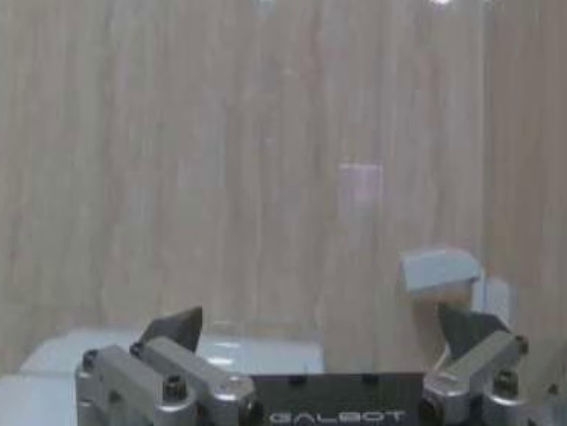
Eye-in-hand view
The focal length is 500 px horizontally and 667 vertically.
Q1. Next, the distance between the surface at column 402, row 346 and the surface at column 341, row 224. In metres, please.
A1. My estimate is 0.201 m.

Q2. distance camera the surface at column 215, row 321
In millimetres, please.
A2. About 948 mm from the camera.

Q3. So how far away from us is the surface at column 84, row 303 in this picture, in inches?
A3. 38.2 in, roughly.

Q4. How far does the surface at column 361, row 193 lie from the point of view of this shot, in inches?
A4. Looks like 36.1 in.

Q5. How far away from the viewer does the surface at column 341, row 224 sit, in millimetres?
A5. Somewhere near 922 mm.

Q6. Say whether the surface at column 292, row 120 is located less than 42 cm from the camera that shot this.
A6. no

